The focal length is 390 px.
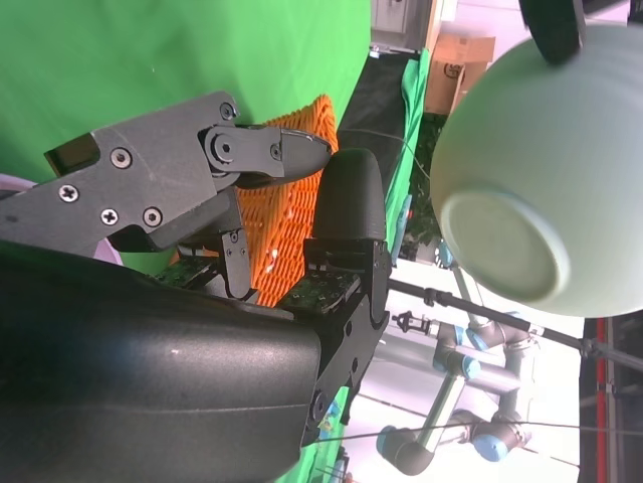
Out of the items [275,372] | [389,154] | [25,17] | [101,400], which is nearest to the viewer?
[101,400]

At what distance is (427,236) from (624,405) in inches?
75.93

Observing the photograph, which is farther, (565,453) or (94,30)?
(565,453)

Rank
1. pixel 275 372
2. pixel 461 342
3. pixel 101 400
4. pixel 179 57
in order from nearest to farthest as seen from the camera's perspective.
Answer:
1. pixel 101 400
2. pixel 275 372
3. pixel 179 57
4. pixel 461 342

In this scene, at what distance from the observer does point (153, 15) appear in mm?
244

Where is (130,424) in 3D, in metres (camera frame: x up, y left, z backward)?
(-0.030, 0.033, -0.064)

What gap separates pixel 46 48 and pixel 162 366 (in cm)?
19.5

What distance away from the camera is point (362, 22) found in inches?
27.99

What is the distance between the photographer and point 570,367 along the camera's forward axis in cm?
157.5

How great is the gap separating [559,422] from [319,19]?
5.504ft

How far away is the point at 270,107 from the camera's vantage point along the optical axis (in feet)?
1.451

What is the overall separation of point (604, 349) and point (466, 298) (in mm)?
713

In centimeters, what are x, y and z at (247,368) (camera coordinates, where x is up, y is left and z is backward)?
(-2.7, 1.7, -8.2)

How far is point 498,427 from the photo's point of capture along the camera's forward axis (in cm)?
137.0

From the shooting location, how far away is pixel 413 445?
4.132 feet

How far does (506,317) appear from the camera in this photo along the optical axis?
87.4cm

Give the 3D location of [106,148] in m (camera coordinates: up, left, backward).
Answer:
(0.021, 0.050, -0.088)

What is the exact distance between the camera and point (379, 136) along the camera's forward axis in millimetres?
1059

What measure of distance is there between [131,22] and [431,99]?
84.53 inches

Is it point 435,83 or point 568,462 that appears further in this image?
point 435,83

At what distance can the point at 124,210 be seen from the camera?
0.301 feet

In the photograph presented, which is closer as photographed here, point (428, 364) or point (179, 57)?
point (179, 57)

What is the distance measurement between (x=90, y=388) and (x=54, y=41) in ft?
0.654
